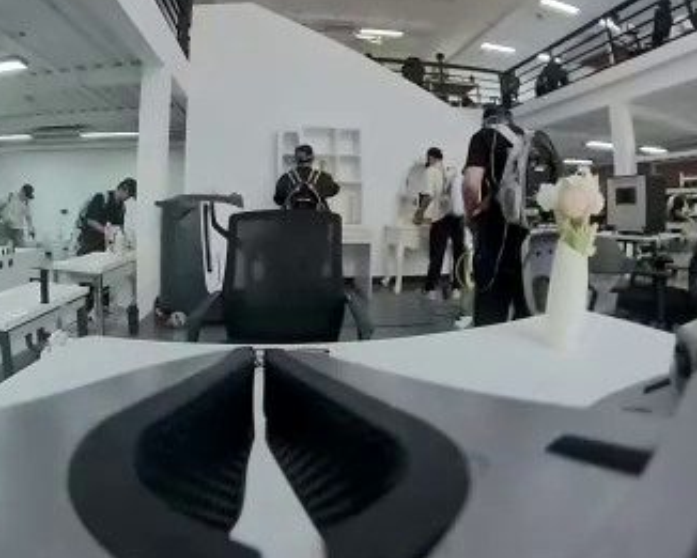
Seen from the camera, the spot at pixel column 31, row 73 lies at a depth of 7 ft.
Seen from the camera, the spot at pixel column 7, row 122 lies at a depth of 10 ft.
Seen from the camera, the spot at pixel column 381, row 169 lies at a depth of 13 ft.
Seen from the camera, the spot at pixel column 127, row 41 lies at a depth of 6 ft.
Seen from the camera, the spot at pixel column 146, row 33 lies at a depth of 6 ft.
